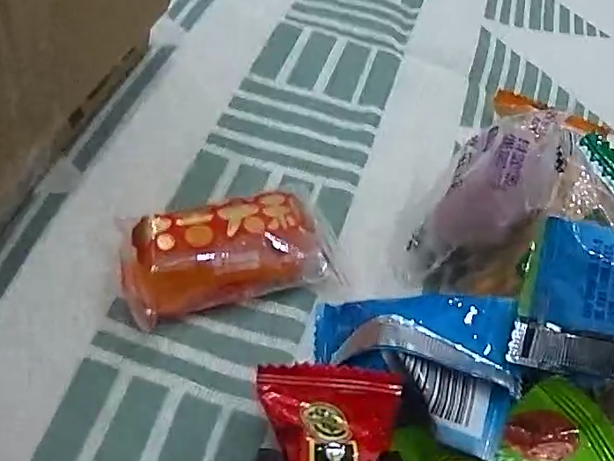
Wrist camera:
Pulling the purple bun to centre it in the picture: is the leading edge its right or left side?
left

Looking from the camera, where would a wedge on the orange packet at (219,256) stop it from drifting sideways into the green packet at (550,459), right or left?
right

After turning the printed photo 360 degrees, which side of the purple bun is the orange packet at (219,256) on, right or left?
left

